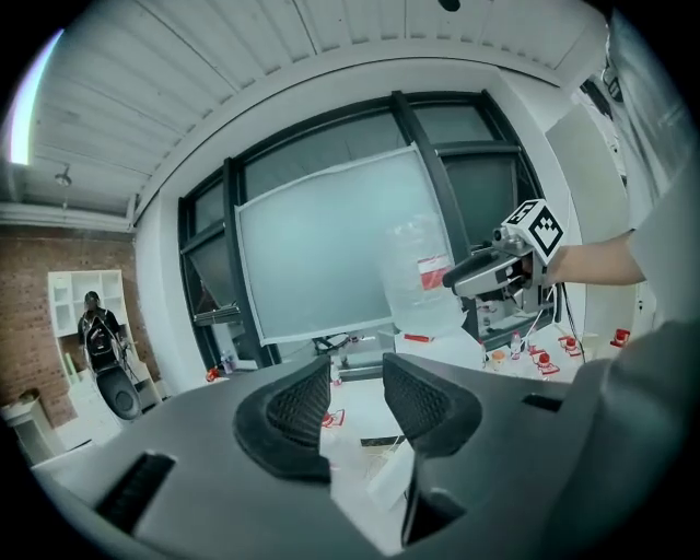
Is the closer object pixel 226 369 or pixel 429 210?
pixel 429 210

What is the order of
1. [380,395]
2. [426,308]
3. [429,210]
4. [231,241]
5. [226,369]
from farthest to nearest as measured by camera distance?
[226,369] → [231,241] → [429,210] → [380,395] → [426,308]

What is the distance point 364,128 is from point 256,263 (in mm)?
1515

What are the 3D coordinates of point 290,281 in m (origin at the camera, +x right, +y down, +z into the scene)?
(-0.477, 0.036, 1.250)

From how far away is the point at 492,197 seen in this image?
3.200 ft

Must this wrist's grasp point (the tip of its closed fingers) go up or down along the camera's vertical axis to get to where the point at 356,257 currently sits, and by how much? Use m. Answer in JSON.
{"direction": "up", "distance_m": 0.192}

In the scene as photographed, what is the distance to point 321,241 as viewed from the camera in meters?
1.19

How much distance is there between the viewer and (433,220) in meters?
0.50

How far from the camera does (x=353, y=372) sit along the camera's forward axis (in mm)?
1173

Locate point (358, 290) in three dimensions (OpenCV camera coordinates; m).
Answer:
(0.050, 0.096, 1.178)

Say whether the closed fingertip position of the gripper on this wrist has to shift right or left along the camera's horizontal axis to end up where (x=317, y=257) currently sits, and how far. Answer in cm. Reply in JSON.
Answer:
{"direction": "left", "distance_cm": 25.6}

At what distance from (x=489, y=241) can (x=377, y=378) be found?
1330 millimetres

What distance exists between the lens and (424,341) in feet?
1.76

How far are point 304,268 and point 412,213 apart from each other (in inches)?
34.95

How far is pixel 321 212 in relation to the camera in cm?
118.2

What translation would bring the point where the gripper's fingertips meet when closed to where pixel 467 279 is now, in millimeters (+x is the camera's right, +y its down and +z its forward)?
(176, -50, 120)

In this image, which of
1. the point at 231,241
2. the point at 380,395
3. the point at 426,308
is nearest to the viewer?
the point at 426,308

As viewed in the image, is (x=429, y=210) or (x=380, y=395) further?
(x=429, y=210)

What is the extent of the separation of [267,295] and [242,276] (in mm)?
280

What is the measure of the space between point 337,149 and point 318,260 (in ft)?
3.26

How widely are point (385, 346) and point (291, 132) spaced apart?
2.07 metres

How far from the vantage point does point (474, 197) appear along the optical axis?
100.1 centimetres

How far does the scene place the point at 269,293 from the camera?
50.66 inches

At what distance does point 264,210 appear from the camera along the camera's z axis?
125.6cm

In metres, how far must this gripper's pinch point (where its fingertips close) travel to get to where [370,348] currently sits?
1.32

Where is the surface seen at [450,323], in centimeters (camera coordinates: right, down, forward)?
(35.4, 16.6, 52.9)
